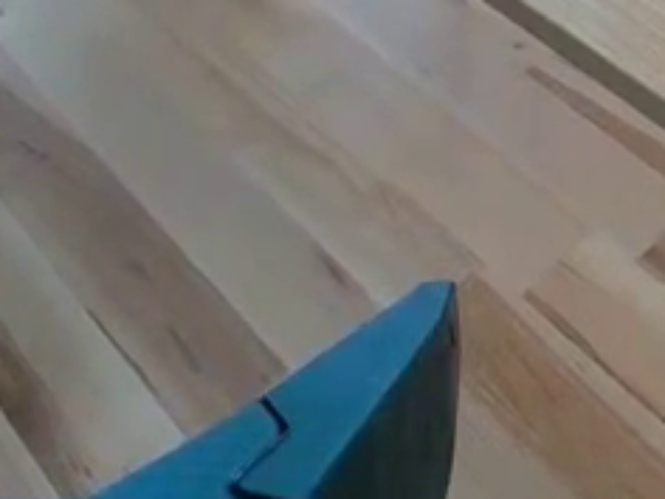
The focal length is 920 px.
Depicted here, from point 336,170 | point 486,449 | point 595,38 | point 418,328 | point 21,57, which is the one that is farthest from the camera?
point 21,57

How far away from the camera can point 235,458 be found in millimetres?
69

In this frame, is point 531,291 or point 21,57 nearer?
point 531,291

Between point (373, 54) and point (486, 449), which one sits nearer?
point (486, 449)

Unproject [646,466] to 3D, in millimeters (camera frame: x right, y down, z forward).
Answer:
(115, 81, 329)

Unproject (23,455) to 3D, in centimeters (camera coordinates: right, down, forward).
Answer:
(-10.9, 7.4, 38.4)

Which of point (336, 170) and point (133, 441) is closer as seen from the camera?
point (133, 441)

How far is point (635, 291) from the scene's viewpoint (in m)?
0.37

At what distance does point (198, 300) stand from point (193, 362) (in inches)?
1.12

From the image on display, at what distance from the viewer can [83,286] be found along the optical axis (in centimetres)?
42.2

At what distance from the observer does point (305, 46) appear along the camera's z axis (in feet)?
1.58

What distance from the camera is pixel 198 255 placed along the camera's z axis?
42.1 cm

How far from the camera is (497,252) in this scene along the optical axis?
1.286ft

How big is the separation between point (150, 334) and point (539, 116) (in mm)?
196

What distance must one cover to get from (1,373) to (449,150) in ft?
0.67

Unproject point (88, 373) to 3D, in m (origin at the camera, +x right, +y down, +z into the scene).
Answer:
(-0.091, 0.047, 0.398)

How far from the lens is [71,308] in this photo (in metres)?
0.42

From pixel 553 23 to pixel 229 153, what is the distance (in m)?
0.22

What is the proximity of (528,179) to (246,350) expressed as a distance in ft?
0.46

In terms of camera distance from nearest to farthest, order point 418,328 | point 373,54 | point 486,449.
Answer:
point 418,328 < point 486,449 < point 373,54

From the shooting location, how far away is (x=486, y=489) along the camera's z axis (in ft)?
1.11

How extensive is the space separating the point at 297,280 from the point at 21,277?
11.7 centimetres

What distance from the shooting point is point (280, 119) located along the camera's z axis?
0.46 m
